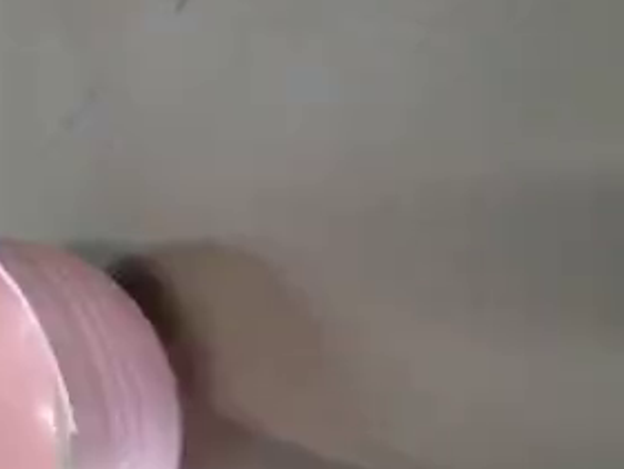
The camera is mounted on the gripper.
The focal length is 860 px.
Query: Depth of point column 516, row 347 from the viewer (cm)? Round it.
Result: 19 centimetres
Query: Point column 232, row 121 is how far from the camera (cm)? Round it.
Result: 24 centimetres
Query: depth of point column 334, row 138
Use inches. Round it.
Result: 8 inches
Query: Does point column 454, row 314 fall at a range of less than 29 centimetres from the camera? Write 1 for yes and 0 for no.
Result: 1
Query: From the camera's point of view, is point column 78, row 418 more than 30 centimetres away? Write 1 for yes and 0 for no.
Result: 0
